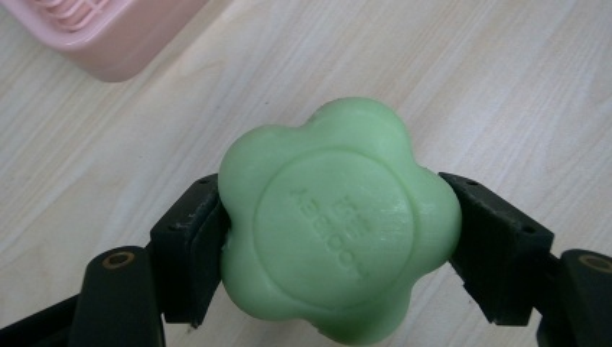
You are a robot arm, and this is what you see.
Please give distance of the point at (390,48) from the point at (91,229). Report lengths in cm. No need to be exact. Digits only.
18

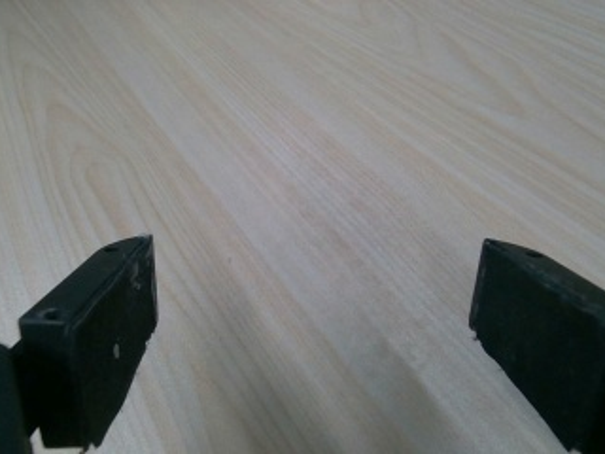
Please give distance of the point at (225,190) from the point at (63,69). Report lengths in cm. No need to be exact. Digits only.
12

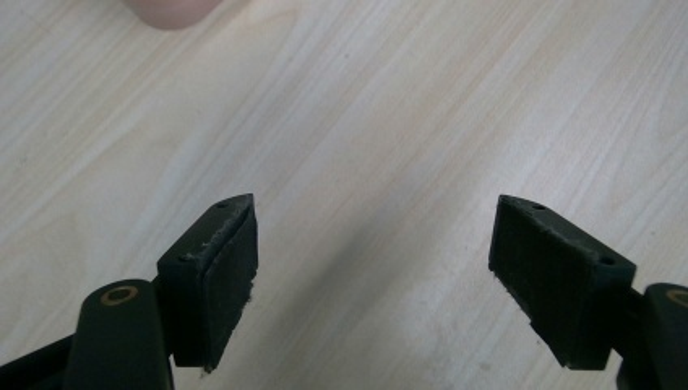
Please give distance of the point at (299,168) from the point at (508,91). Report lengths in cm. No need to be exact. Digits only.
10

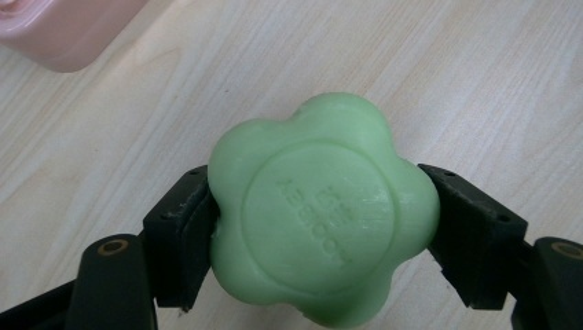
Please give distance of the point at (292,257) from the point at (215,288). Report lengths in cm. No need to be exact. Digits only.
8

